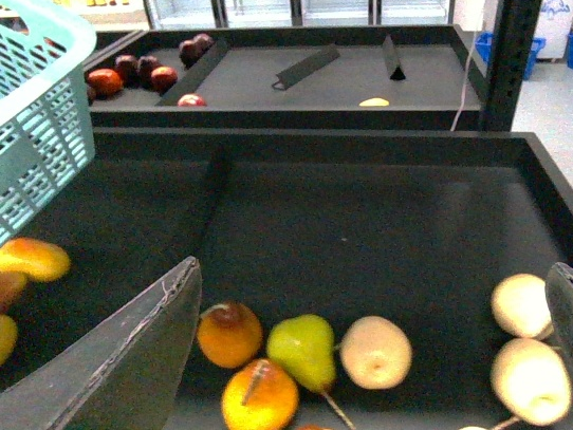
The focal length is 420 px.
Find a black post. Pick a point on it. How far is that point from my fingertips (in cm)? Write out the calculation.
Where the fingertips would meet: pixel (371, 276), depth: about 10.0 cm
Black post: pixel (522, 18), depth: about 72.5 cm
Forward = object depth - fingertip depth = 72.5 - 10.0 = 62.5 cm
Right of the fingertips: about 31.1 cm
Down from the fingertips: about -30.6 cm
Straight-line distance = sqrt(forward^2 + right^2 + down^2) = sqrt(62.5^2 + 31.1^2 + (-30.6)^2) = 76.2 cm
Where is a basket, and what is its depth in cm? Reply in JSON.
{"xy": [37, 133], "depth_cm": 37.5}
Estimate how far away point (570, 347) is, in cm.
9.1
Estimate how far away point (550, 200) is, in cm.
72.1
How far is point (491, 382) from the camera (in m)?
0.478
